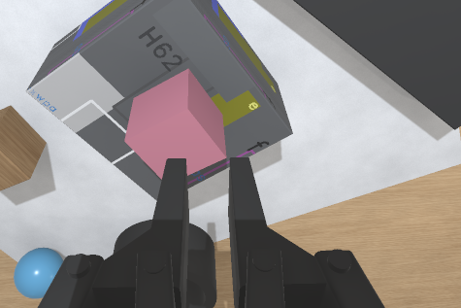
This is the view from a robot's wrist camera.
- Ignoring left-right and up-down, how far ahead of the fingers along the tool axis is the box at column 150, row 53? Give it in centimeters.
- Counting only the direction the gripper points, the box at column 150, row 53 is ahead of the jaw tips by 9.8 cm.
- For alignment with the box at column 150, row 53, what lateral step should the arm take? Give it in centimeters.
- Centering the tool tip on the box at column 150, row 53 calls for a sideways translation of 2.8 cm left.
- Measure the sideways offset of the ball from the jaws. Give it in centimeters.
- To line the gripper up with the ball, it needs to move 14.7 cm left.
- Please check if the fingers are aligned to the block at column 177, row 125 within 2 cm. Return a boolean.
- False
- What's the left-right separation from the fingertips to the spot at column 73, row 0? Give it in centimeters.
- The left/right displacement of the spot at column 73, row 0 relative to the tool tip is 7.9 cm left.
